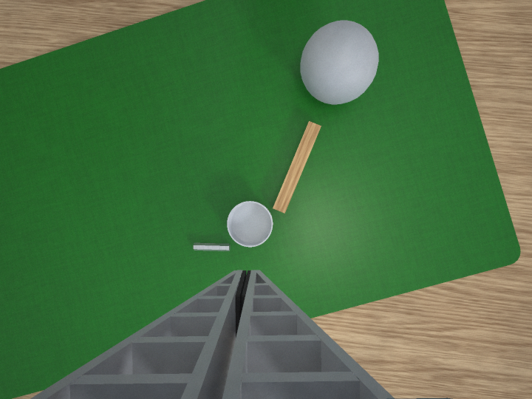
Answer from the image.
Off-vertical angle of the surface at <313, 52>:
42°
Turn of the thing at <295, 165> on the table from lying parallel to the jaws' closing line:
67°
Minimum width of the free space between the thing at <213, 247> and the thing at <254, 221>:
1.0 cm
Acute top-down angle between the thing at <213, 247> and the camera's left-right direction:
1°
